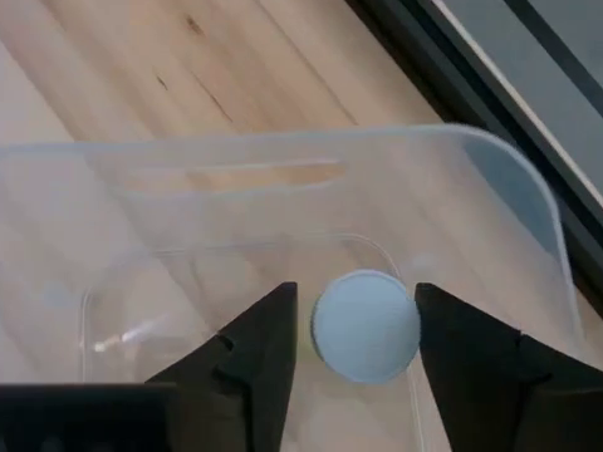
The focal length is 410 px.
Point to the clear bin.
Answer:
(526,188)

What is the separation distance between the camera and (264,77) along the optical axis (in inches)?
6.92

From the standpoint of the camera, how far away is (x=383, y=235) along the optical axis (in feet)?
0.549

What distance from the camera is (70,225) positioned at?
0.157 m

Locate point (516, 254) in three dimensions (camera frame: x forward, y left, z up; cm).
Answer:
(17.1, -9.3, -1.2)

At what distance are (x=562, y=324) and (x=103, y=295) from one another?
185 mm

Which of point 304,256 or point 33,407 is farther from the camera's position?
point 304,256

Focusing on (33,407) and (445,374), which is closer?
(33,407)

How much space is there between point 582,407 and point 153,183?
0.152 metres

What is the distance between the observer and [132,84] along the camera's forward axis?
0.169m

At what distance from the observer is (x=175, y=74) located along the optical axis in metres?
0.172

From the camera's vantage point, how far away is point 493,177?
0.176 meters

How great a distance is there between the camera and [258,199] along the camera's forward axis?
165mm

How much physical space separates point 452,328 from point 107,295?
0.124 meters

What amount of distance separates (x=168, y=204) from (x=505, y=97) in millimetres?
144

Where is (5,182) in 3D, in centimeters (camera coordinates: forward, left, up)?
(15.7, 11.0, 1.6)

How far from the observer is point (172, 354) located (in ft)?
0.496

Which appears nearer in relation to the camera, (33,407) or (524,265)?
(33,407)
